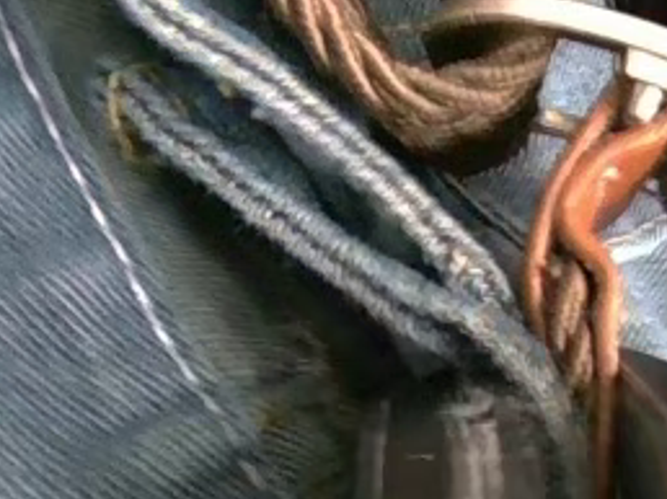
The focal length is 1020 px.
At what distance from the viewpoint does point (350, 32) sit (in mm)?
94

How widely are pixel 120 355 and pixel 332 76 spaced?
32 mm

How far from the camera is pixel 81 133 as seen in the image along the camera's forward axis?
105 millimetres

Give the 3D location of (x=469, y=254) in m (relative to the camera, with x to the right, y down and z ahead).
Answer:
(0.012, 0.000, 0.088)

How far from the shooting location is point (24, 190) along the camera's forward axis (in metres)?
0.103

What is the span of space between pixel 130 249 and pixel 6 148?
1.5cm

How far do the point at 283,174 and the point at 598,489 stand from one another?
0.040 m

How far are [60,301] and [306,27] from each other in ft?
0.111

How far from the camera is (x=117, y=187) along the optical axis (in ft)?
0.340

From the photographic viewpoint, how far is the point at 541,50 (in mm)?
93

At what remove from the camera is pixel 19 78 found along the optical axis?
10.6cm

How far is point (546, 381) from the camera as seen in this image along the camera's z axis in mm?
83

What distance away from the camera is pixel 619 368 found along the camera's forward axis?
8.5 cm

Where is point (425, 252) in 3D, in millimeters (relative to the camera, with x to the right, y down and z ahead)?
(8, 0, 88)

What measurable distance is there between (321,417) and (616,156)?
0.123ft

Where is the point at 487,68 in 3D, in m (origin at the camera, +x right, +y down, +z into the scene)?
(0.014, -0.016, 0.093)

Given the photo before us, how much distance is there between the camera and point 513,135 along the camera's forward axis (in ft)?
0.321
